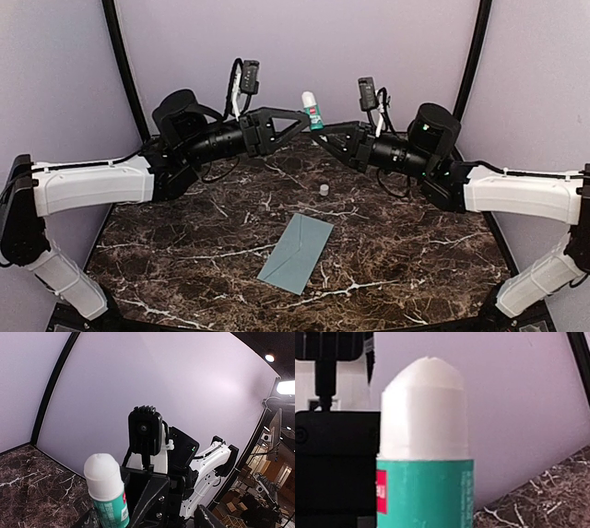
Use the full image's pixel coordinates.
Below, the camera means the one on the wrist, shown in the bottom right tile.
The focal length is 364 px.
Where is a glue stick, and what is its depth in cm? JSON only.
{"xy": [423, 522], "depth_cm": 8.0}
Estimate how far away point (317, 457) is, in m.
0.167
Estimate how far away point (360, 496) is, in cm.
17.2
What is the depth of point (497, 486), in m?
0.811
